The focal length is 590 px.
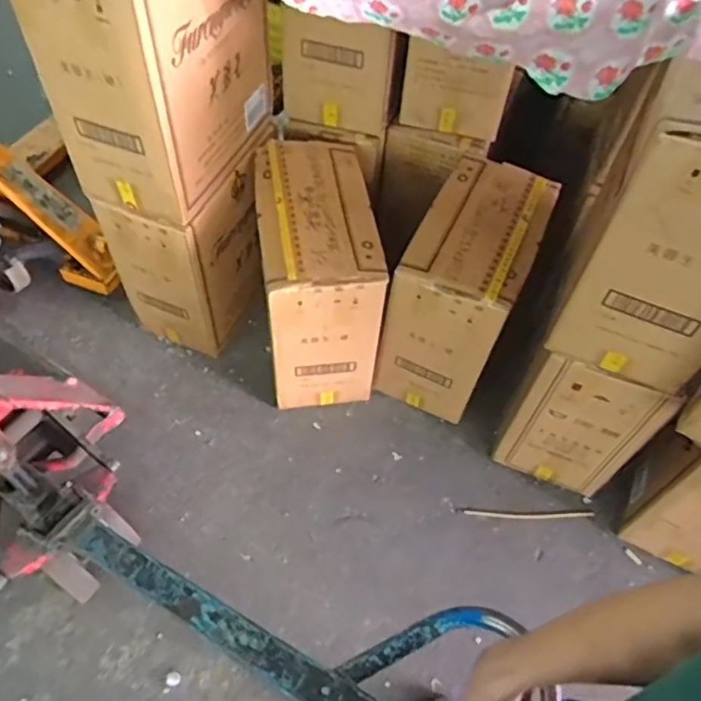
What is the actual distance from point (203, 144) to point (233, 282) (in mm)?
448

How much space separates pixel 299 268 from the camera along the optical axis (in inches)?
49.45

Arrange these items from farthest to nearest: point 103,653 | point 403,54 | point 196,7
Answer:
point 403,54, point 103,653, point 196,7

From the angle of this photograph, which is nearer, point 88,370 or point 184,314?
point 184,314

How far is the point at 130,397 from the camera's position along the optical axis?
1706mm

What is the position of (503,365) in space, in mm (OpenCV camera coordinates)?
(386, 37, 1501)

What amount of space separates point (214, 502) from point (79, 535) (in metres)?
0.503

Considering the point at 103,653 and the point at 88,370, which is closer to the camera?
the point at 103,653

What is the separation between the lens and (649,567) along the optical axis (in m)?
1.495

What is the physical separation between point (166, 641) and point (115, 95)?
1146 mm

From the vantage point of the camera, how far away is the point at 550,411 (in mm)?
1342

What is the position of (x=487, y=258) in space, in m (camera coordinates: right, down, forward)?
(0.311, -0.208, 1.342)

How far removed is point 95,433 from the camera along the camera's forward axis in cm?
140.0

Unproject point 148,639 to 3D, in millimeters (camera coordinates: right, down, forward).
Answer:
(-452, 647, 1330)

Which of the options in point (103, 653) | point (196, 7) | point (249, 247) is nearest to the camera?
point (196, 7)

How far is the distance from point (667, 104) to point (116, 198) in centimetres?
108.9

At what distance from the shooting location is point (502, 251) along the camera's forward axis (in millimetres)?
1363

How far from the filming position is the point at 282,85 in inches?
59.00

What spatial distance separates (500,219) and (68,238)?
1.225m

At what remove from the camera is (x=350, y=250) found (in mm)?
1306

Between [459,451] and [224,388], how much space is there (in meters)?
0.693

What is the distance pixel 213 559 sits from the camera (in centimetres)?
140.7

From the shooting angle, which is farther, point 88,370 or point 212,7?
point 88,370
